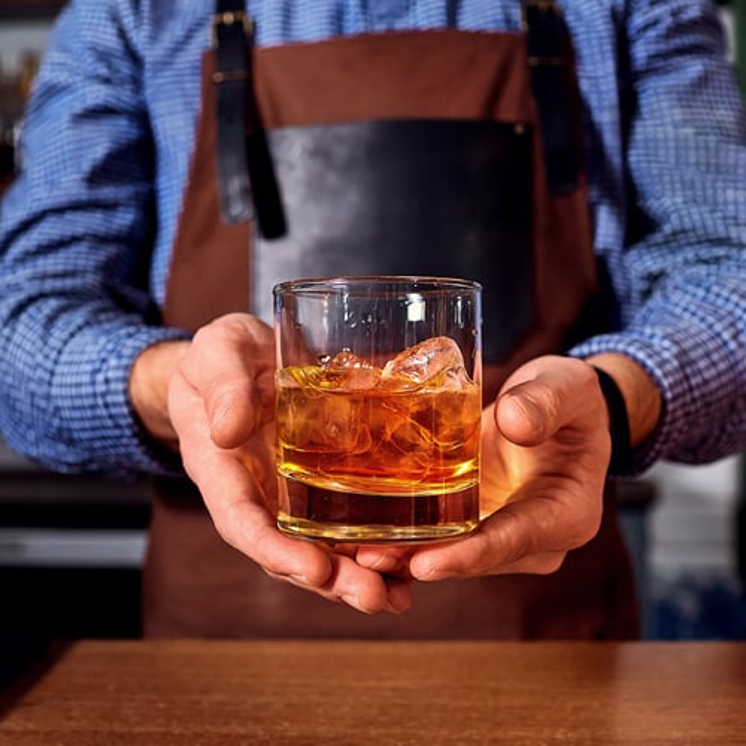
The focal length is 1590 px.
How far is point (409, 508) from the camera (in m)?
0.599
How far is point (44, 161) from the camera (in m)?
0.924
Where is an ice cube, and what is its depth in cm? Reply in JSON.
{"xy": [427, 364], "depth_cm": 59.7}
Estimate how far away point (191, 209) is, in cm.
89.5
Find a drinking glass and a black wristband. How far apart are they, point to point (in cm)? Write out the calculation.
Drinking glass: at (379, 408), depth ≈ 59.7 cm
Black wristband: at (616, 424), depth ≈ 72.4 cm
Difference across the image ≈ 10.9 cm
Depth difference = 72.4 - 59.7 = 12.7 cm
Straight-line distance = √(difference across the image² + depth difference²) = √(10.9² + 12.7²) = 16.7 cm
